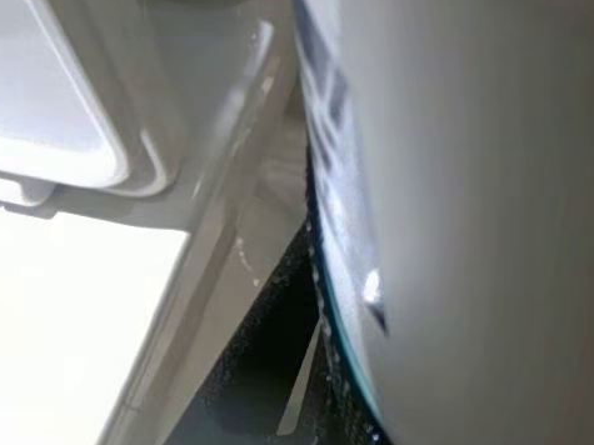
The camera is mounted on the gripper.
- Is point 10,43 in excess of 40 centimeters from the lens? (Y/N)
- N
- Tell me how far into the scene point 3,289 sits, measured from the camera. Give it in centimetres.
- 30.8 centimeters
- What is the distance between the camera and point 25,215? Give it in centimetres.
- 31.6 centimeters
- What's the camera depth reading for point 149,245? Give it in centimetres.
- 30.8 centimeters
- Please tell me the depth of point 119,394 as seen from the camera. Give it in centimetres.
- 29.4 centimeters
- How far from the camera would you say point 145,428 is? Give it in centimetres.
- 31.3 centimeters
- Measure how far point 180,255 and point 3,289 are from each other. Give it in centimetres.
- 6.1 centimeters
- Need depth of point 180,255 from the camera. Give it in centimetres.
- 31.0 centimeters
